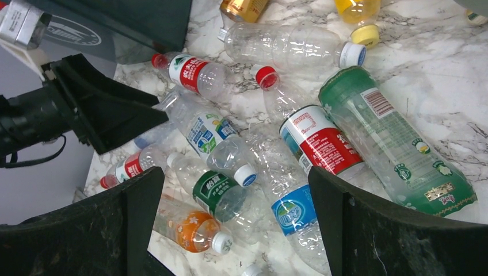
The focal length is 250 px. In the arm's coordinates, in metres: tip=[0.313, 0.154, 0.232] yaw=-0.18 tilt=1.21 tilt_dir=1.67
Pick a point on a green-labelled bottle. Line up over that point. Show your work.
Green-labelled bottle: pixel (427, 186)
Where the gripper would land: (339, 185)
Error right in the picture: about 0.094 m
Error up in the picture: about -0.007 m
Picture right, in the arm's axes = (cos(yaw), sin(yaw)) = (cos(-0.18), sin(-0.18)) = (0.984, -0.179)
Picture up, in the arm's axes = (-sin(yaw), cos(yaw)) = (0.179, 0.984)
Move = error right * picture right + error up * picture up = 0.094 * (0.984, -0.179) + (-0.007) * (0.179, 0.984) = (0.091, -0.024) m
New position = tip + move = (0.313, 0.154) + (0.091, -0.024) = (0.404, 0.130) m
Distance to move = sqrt(0.091^2 + (-0.024)^2) = 0.094 m
Lined up already (within 0.02 m)? 0.094 >= 0.02, so no
